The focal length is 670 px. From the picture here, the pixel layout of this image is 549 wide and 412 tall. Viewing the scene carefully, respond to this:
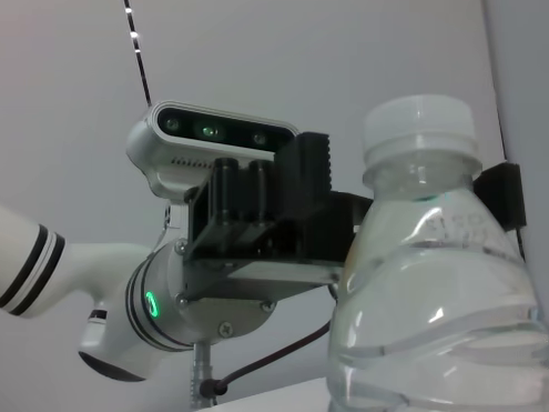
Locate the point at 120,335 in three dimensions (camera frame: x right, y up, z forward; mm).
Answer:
(-75, -63, 328)

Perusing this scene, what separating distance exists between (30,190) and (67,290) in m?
0.42

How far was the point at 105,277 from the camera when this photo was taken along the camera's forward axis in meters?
0.34

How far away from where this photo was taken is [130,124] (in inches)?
29.29

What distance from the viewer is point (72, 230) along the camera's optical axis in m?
0.74

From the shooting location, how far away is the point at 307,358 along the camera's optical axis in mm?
804

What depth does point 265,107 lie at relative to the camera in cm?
76.6

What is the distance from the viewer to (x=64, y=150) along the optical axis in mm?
727

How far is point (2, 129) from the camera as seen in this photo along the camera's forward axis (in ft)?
2.32

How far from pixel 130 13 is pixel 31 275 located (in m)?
0.49

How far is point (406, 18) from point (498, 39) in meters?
0.11

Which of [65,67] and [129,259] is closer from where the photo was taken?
[129,259]

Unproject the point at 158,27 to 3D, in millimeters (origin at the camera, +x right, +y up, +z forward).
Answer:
(-129, 197, 747)

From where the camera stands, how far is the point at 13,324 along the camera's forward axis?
0.71 metres

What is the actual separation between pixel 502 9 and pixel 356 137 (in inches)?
8.27

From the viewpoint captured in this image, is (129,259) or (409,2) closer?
(129,259)

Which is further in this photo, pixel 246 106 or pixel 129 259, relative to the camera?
pixel 246 106

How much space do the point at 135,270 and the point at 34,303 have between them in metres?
0.05

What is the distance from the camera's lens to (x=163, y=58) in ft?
2.45

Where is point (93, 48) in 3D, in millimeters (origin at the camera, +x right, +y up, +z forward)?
(-194, 169, 727)

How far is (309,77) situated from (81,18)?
0.842ft
